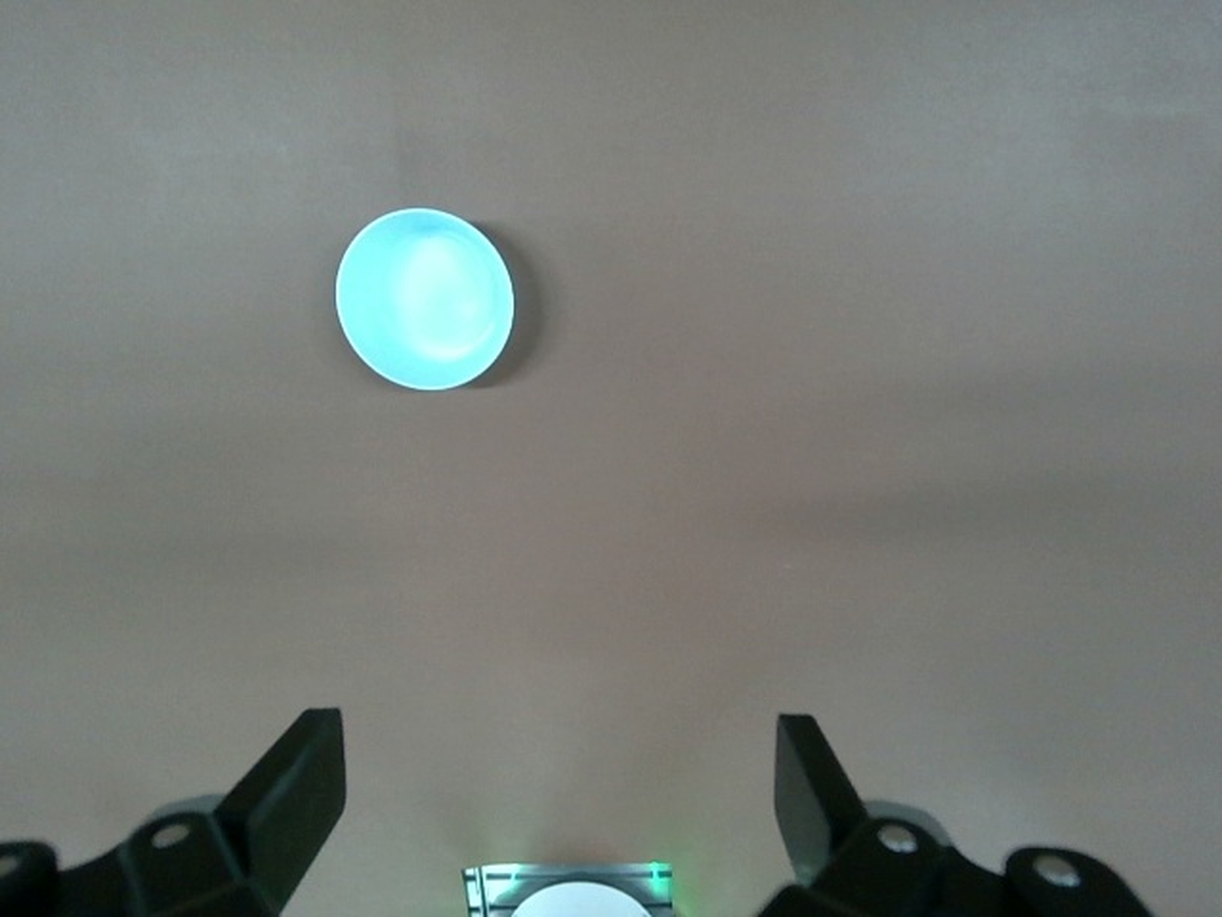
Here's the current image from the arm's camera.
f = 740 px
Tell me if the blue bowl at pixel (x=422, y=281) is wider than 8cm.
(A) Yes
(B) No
(A)
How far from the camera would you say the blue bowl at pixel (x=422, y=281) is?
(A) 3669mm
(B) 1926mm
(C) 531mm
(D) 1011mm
(C)
